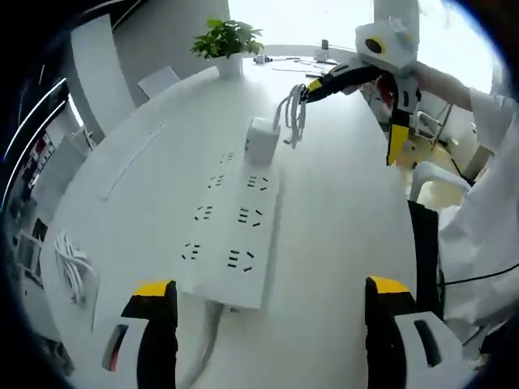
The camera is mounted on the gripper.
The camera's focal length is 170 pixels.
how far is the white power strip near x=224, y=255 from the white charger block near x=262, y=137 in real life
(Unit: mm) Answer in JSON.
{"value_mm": 124}
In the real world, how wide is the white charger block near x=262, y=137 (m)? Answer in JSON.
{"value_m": 0.033}
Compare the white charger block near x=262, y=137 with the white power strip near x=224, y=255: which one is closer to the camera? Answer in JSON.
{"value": "white power strip"}
